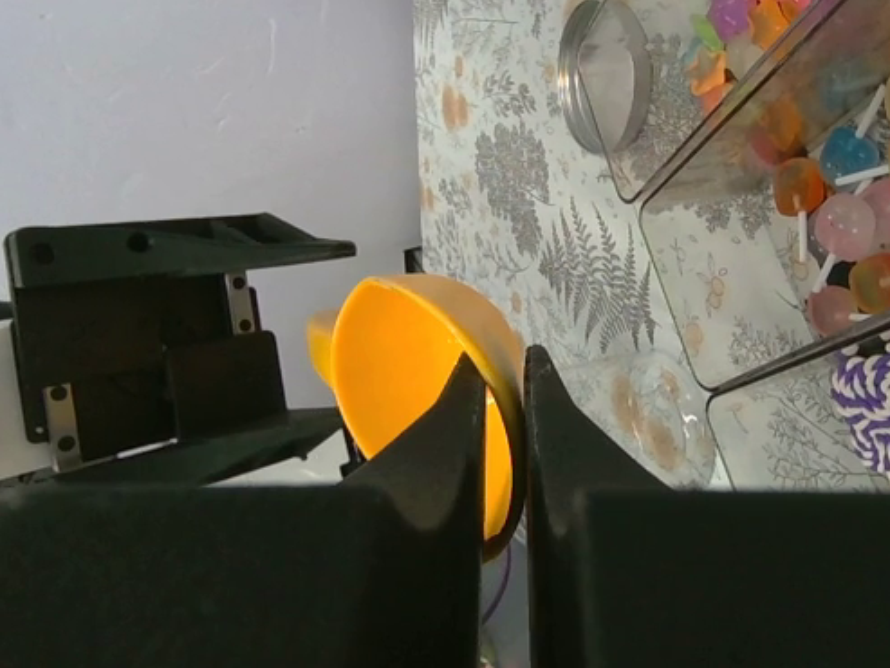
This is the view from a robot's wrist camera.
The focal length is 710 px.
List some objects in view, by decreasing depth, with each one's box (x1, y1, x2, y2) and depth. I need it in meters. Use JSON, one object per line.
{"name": "star-shaped candy", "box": [688, 49, 728, 96], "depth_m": 0.307}
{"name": "round candy lollipop", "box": [773, 157, 825, 262], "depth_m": 0.273}

